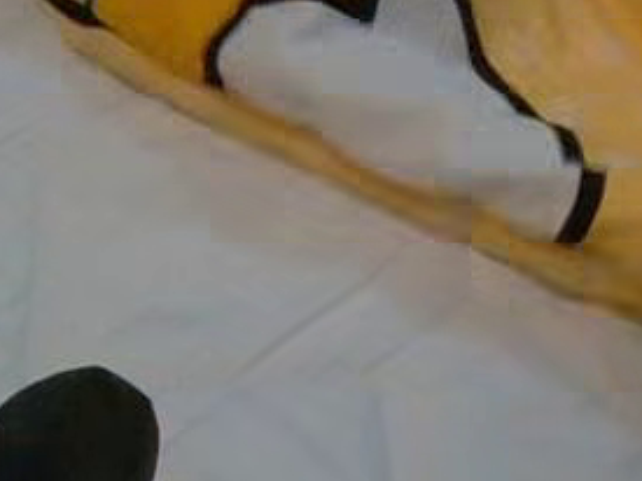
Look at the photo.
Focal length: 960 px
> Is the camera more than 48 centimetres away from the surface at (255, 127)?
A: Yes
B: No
B
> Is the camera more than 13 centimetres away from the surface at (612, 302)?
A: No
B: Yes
B
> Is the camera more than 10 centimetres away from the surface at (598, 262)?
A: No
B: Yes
B
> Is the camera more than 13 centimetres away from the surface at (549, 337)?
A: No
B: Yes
B
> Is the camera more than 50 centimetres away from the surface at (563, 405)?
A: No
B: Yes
A
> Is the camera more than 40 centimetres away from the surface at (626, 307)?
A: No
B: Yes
A
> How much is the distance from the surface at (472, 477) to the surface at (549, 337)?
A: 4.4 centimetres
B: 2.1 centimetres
A
